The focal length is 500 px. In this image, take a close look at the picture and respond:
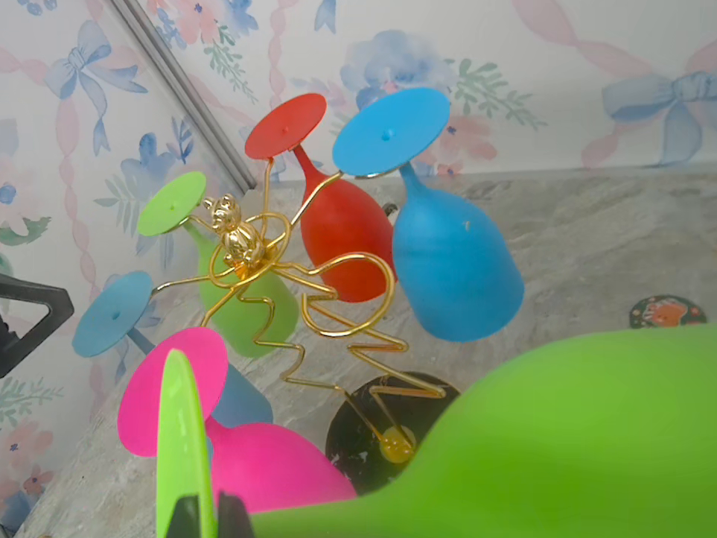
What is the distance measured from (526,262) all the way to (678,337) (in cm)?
48.8

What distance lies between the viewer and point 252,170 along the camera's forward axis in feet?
3.28

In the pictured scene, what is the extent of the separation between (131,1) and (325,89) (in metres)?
0.37

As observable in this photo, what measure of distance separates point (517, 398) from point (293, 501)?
0.708 ft

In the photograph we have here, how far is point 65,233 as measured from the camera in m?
0.72

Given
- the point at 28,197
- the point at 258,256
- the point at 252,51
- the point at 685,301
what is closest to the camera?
the point at 258,256

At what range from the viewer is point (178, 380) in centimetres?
9.8

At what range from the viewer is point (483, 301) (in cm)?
38.9

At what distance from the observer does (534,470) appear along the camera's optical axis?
12.2 cm

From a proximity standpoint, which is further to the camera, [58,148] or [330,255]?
[58,148]

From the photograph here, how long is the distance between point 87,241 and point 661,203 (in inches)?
29.86

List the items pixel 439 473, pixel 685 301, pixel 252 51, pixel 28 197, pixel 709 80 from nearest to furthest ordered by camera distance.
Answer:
pixel 439 473 < pixel 685 301 < pixel 709 80 < pixel 28 197 < pixel 252 51

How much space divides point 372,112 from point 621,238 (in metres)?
0.36

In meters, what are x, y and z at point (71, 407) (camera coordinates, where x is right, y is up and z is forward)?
(-0.477, -0.222, 0.756)

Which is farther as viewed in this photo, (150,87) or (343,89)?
(150,87)

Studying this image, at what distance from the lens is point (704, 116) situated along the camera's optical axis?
0.61m

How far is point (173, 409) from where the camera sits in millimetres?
98

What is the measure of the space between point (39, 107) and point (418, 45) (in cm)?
55.8

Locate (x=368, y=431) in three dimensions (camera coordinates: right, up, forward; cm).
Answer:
(0.3, -15.4, 54.2)

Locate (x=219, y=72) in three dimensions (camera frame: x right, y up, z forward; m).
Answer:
(-0.243, 0.324, 0.833)

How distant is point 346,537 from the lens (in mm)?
116

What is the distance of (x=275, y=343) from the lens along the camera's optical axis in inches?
18.02
